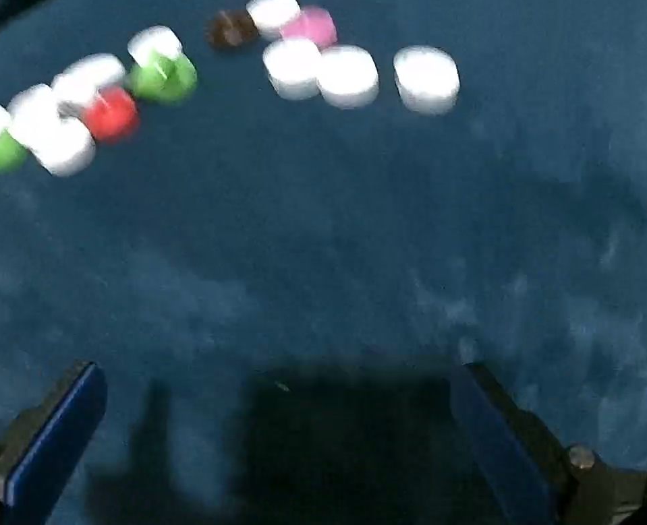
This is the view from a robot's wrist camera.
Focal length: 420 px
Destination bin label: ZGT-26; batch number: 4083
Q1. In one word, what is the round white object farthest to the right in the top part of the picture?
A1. Cap

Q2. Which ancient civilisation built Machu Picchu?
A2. Machu Picchu was built by the Inca in the fifteenth century.

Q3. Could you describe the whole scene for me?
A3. A number of small round caps, many of them white and others in brighter or darker colours, sit near the top of a dark blue, fabric-like surface. The rest of the surface is mostly empty, with a dark shadow near the bottom. Two gripper fingers reach in from the lower corners.

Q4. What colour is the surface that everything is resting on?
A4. Dark blue

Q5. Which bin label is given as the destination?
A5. The destination bin label is ZGT-26.

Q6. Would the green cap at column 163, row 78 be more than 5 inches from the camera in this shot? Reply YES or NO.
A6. YES

